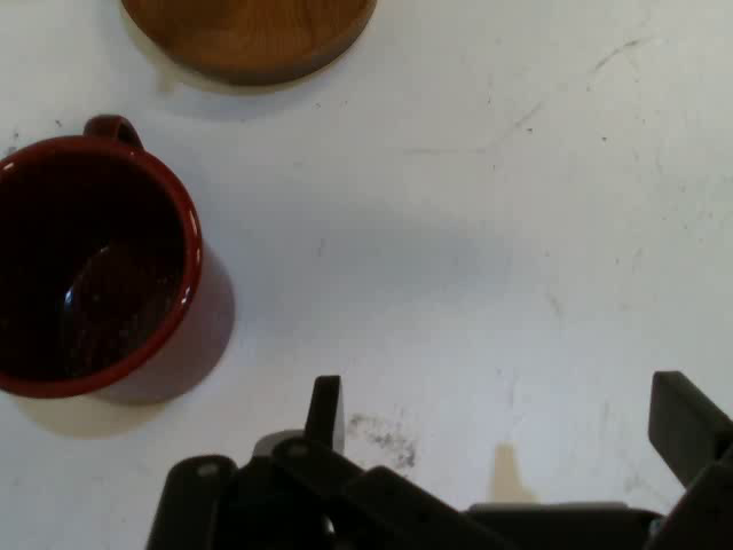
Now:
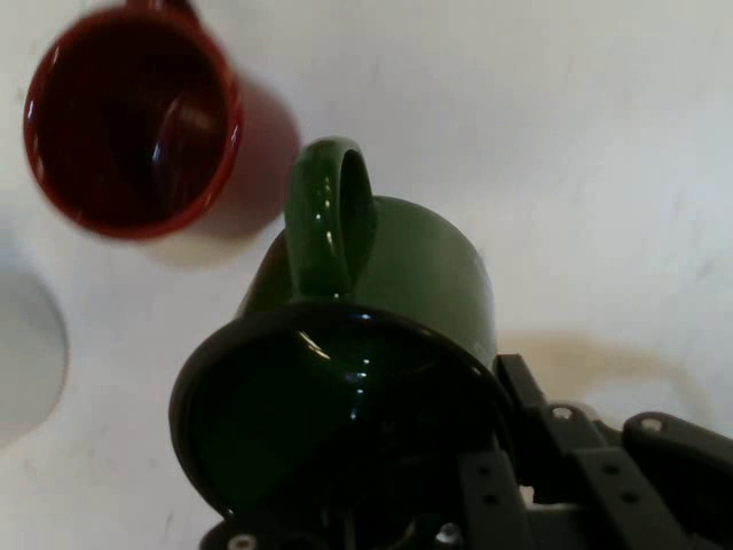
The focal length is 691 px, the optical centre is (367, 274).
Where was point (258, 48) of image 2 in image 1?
[201, 206]
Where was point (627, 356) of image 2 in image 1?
out of view
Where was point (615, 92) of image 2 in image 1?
[553, 290]
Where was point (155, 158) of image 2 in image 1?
[66, 308]
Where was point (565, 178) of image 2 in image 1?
[506, 367]
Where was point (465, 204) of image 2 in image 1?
[406, 384]
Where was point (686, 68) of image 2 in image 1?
[616, 276]
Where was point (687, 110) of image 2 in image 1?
[619, 315]
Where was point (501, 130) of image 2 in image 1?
[444, 313]
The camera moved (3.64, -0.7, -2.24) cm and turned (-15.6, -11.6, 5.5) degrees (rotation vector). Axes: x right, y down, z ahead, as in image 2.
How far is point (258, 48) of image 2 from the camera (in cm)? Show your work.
Match in image 1: (201, 206)
Lens distortion: small
Corrected for the turn = (201, 206) rotated by (15.6, 11.6, -5.5) degrees = (324, 21)
Disparity in x = 324 - 258 = 66 px
Pixels from centre = 324 - 367 = -43 px
Depth = (focal length * move right - pixels from centre * move ahead) / disparity = (691 * 3.64 - (-43) * (-2.24)) / 66 = (2515.24 - 96.32) / 66 = 2418.92 / 66 = 36.7 cm
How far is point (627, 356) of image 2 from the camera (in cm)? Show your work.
Match in image 1: out of view, so can't triangulate
Depth by eye ~ 31.6 cm
